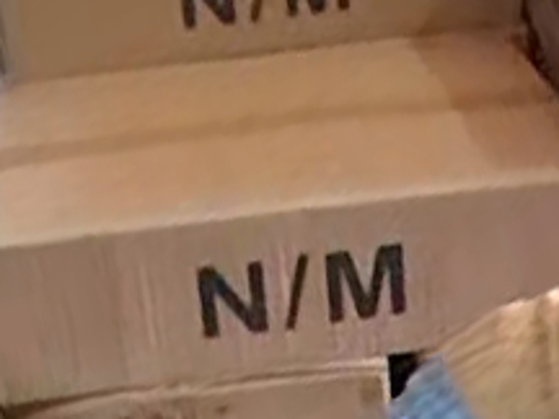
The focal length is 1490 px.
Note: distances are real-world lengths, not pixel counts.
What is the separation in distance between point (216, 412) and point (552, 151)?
1.522ft

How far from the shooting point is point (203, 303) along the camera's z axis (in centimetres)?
155.2

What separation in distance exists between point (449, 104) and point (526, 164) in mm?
190

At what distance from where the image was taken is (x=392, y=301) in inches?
61.53

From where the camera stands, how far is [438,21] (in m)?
1.949

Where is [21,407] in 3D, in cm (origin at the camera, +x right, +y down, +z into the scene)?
(-26.1, 20.1, 151.3)

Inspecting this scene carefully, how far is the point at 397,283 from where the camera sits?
1566 millimetres

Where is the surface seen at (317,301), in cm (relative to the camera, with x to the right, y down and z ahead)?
(3.9, 9.6, 155.1)

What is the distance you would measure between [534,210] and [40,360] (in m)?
0.552

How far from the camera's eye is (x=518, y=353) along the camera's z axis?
0.392 m

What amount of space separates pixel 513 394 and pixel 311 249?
1172 millimetres

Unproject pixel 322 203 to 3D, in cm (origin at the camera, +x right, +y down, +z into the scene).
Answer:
(4.6, -0.7, 159.7)

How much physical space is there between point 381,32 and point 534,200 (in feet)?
1.366

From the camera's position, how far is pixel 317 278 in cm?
155.4

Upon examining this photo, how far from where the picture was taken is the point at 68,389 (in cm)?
153.4

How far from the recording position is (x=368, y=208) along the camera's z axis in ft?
5.198

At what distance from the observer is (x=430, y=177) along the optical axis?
161.7 cm
